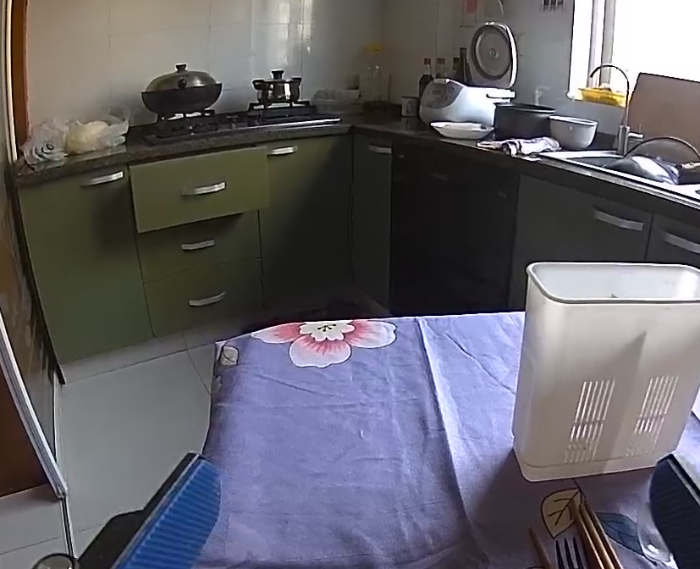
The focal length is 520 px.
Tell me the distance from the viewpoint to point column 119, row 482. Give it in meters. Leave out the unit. 1.343
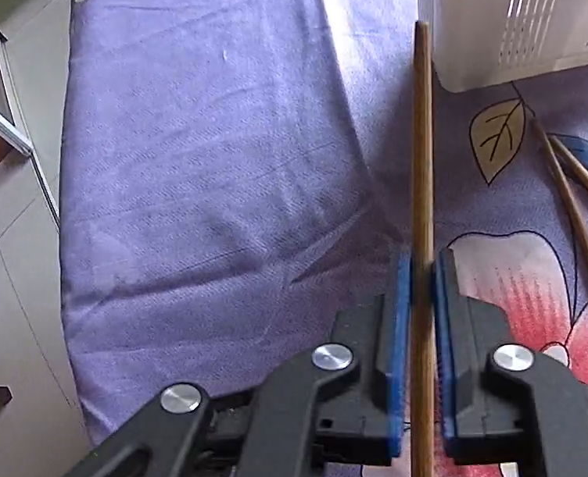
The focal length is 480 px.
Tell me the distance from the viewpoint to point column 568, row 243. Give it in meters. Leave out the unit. 0.209
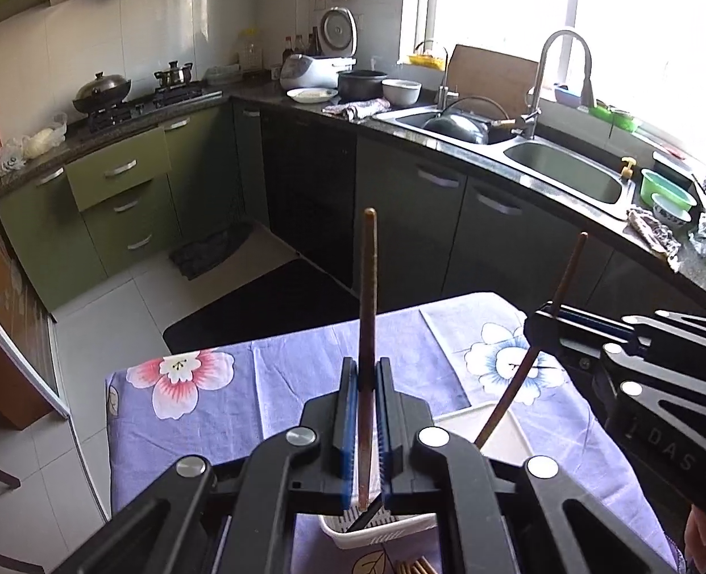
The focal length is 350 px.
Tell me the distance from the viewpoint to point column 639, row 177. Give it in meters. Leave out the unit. 0.819
